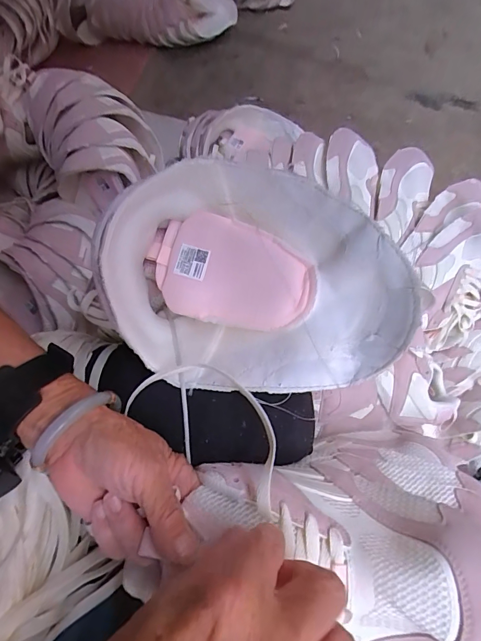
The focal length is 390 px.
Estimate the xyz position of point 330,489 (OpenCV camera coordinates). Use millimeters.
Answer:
(62, 116, 267)

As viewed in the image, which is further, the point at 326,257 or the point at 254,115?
the point at 254,115

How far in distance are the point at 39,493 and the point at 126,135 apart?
493 millimetres

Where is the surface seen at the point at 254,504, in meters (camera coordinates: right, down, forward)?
(0.009, 0.114, 0.239)

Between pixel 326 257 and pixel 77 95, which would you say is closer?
pixel 326 257

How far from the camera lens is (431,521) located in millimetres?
235

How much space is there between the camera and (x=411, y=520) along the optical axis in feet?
0.790

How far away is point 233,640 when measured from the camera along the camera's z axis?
140 mm

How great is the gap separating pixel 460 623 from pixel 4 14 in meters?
1.582

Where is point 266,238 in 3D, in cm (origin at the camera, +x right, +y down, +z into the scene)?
(2.0, -6.2, 29.4)

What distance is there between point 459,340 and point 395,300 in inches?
17.89

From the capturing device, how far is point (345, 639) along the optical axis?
16.8 cm

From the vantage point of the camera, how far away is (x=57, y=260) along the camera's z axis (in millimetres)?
576

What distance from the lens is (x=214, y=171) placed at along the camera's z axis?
0.917 feet

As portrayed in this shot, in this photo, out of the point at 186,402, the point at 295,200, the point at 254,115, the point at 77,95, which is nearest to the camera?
the point at 295,200

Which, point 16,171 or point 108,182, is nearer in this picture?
point 108,182

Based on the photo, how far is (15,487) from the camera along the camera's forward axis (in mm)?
273

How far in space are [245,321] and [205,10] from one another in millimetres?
1343

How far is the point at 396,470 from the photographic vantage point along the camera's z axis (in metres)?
0.310

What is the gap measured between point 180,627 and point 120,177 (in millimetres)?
561

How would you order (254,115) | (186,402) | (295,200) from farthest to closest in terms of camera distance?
1. (254,115)
2. (186,402)
3. (295,200)

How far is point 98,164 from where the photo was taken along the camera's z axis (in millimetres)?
547

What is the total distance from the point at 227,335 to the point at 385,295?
0.411 ft
